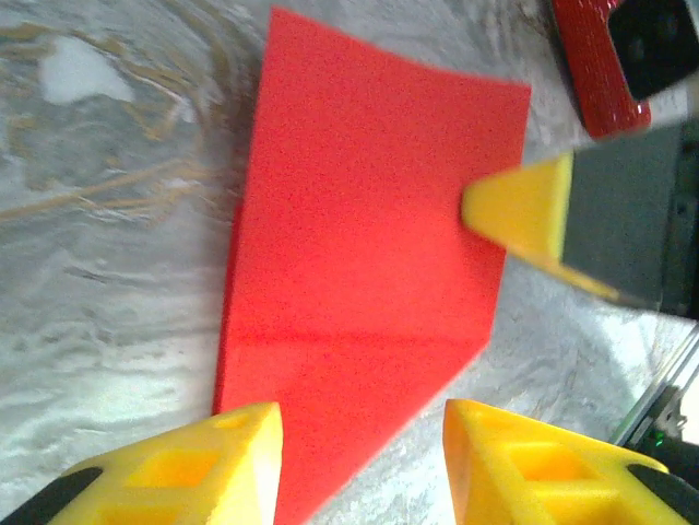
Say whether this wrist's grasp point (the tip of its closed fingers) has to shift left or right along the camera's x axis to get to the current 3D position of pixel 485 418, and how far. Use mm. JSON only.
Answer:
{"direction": "right", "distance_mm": 23}

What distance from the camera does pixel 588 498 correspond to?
5.7cm

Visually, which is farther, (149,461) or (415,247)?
(415,247)

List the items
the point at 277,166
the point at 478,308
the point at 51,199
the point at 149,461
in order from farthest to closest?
1. the point at 478,308
2. the point at 277,166
3. the point at 51,199
4. the point at 149,461

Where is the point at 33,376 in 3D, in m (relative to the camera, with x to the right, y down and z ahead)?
(-0.085, 0.030, 0.111)

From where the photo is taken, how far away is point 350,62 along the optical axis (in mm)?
144

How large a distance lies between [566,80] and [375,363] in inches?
10.06

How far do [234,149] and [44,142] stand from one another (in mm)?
53

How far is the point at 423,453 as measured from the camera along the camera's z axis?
0.682ft

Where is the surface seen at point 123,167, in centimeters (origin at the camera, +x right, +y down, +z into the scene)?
(-6.7, -2.8, 12.4)

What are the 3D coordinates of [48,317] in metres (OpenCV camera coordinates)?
(-0.082, 0.015, 0.113)

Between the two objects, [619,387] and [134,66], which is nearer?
[134,66]

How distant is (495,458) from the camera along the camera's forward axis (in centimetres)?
6.5

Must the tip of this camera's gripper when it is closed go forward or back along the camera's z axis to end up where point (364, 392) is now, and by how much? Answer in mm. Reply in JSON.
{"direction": "forward", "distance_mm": 60}

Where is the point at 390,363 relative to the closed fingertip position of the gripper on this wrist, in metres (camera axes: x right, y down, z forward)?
(0.012, 0.002, 0.064)

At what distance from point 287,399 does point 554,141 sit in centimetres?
24.5

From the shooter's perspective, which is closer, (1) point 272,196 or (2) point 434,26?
(1) point 272,196

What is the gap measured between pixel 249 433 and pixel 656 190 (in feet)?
0.450

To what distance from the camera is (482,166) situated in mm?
165

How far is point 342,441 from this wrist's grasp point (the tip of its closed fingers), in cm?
6.4

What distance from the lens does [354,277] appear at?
0.493 ft

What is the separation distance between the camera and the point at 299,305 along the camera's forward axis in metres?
0.145

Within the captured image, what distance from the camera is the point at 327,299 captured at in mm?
147

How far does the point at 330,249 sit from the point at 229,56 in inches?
2.90

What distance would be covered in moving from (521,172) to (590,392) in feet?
0.847

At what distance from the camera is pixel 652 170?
13.2 centimetres

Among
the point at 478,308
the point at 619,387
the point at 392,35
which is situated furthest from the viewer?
the point at 619,387
